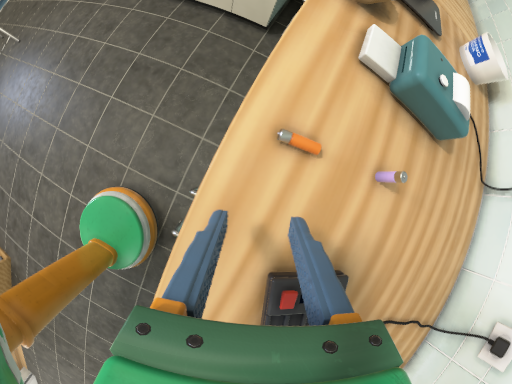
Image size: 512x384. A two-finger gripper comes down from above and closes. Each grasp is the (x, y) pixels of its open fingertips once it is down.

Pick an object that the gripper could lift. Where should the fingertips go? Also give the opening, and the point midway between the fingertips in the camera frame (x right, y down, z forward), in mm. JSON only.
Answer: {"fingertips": [[293, 157], [301, 128]], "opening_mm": 35, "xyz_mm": [46, -55, 233]}

